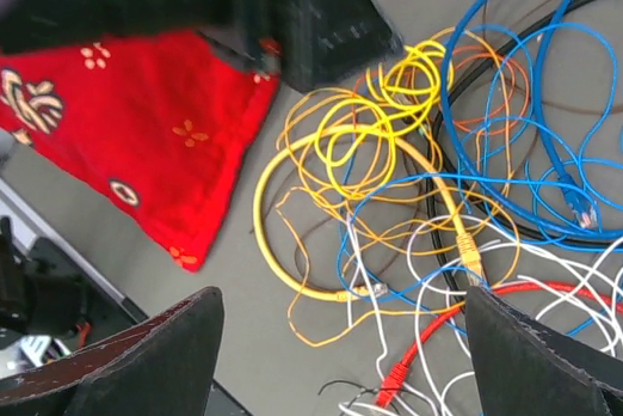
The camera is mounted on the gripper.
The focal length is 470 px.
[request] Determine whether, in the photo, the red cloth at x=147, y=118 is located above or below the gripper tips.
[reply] In the photo, the red cloth at x=147, y=118 is above the gripper tips.
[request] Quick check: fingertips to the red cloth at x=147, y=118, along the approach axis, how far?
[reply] 26.8 cm along the approach axis.
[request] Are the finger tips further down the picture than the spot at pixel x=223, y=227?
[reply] Yes.
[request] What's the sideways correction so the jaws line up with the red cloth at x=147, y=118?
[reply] Just about 18.3 cm left.
